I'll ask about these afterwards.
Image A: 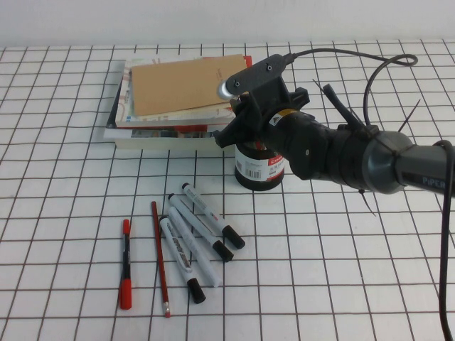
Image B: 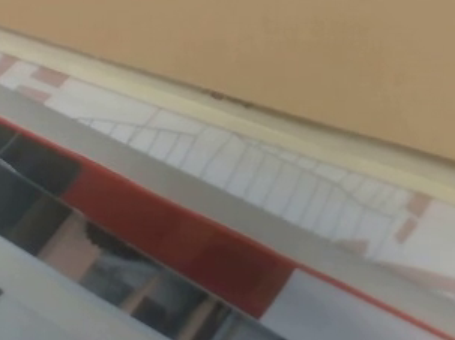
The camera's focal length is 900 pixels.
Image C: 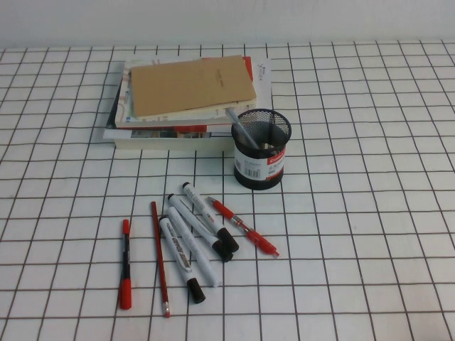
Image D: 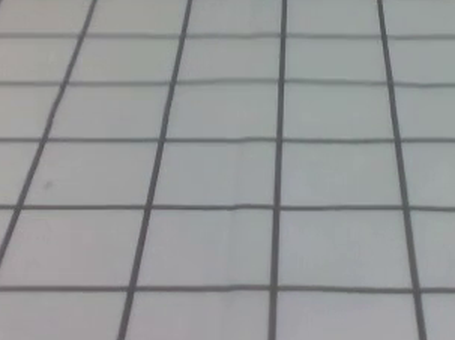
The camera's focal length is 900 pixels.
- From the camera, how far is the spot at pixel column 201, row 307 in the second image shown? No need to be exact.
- The depth is 19 cm.
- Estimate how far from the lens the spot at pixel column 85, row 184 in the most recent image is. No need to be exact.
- About 36 cm from the camera.
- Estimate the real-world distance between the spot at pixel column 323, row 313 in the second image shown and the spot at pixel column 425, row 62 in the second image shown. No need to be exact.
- They're about 6 cm apart.
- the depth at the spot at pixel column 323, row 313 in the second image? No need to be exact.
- Approximately 19 cm.
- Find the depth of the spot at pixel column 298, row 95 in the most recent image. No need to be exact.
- About 40 cm.
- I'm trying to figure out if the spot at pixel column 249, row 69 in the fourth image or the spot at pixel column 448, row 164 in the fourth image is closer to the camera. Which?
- The spot at pixel column 448, row 164 in the fourth image is the nearer one.
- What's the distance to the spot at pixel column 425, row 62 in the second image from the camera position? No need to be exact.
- Depth: 21 cm.
